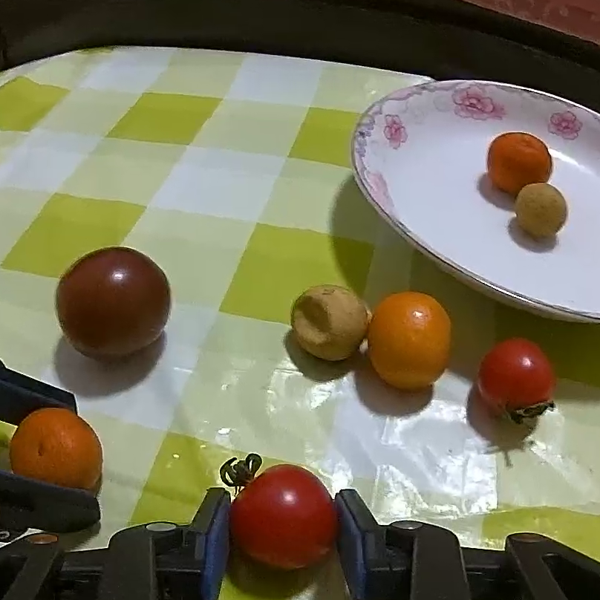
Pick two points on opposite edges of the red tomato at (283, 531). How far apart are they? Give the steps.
Real span ≈ 2.8 cm
Endpoints: (283, 463), (283, 569)
Span in the image = 569 - 463 = 106 px
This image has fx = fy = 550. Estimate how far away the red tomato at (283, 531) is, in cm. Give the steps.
Depth = focal length · real span / span in the image = 550 · 2.8 / 106 = 14.5 cm
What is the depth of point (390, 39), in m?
0.313
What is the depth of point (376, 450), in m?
0.183
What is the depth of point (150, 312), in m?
0.185
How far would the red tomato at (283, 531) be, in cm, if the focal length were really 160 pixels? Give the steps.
Depth = focal length · real span / span in the image = 160 · 2.8 / 106 = 4.2 cm
